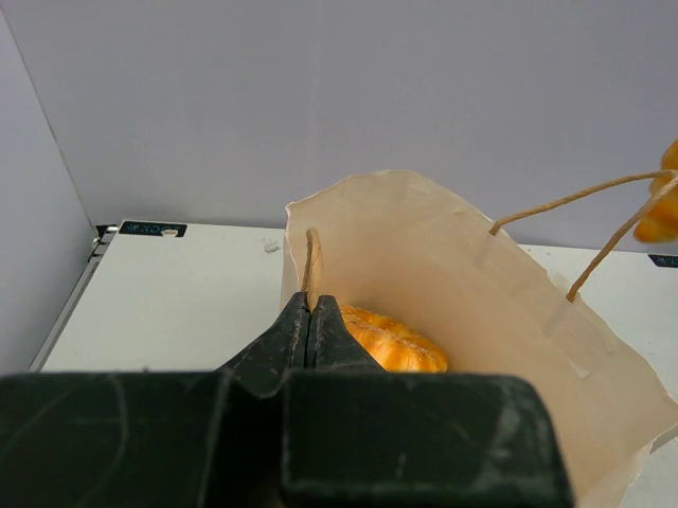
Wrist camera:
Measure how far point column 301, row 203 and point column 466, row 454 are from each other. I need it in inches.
11.6 inches or so.

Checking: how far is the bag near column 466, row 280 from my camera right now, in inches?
The camera is 14.1 inches from the bag near column 466, row 280.

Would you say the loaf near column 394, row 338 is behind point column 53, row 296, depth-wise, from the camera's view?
No

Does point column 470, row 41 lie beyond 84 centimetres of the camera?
No

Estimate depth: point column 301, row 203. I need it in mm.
It's about 319 millimetres away.

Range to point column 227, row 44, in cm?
The depth is 53.9 centimetres.

